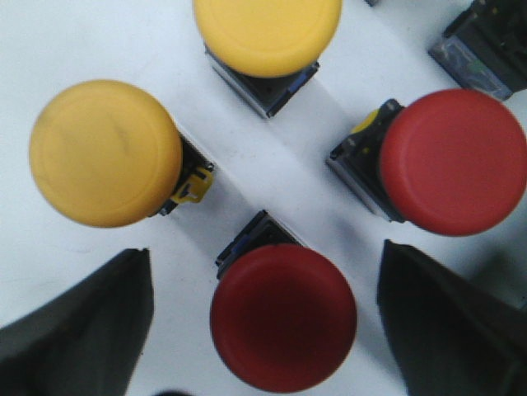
To put the red button at [284, 311] where the yellow button at [104, 148] is, should it go right or left in the photo?

Left

Is the yellow button at [104, 148] too wide to grasp if the fingers open to 0.02 meters?

Yes

Starting at the yellow button at [104, 148] in the picture, would you move down or up to reach the red button at [284, 311]?

Down

